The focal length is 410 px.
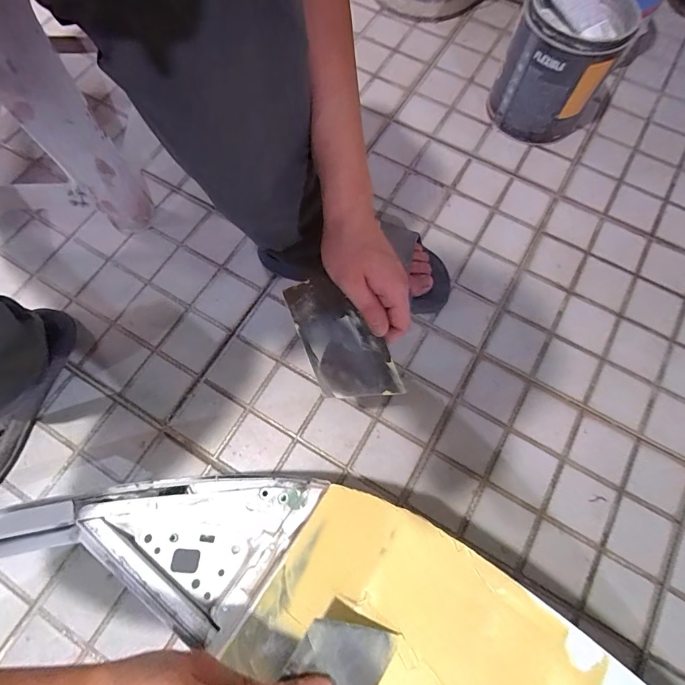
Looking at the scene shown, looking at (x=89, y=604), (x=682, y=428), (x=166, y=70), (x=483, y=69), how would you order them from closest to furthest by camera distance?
1. (x=166, y=70)
2. (x=89, y=604)
3. (x=682, y=428)
4. (x=483, y=69)

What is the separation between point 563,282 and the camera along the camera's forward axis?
0.612 metres

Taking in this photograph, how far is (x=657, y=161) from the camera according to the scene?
0.737 m

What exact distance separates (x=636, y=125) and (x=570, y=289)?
0.367 metres

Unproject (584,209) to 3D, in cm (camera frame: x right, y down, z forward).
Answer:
(39.1, -21.5, 66.4)

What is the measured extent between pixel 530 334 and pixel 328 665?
468mm

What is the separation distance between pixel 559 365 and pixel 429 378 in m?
0.183

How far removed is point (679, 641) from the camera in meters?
0.468

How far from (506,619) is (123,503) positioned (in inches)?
14.09

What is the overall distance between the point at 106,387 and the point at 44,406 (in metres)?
0.079

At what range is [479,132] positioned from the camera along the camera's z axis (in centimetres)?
70.3

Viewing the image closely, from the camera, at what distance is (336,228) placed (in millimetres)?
361

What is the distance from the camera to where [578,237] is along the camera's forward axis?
638 mm

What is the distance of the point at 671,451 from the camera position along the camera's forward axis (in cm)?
54.4

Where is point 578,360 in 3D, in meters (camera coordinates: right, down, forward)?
(0.327, 0.025, 0.569)

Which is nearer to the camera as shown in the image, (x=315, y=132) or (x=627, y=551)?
(x=315, y=132)

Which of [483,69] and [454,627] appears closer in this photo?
[454,627]

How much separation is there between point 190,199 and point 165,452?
0.390 m

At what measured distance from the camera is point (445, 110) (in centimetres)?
71.9

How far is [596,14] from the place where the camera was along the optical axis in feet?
1.862

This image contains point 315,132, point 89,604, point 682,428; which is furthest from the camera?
point 682,428

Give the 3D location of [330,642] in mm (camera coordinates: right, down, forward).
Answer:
(-8, 206, 282)

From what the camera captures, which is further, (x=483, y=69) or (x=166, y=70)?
(x=483, y=69)
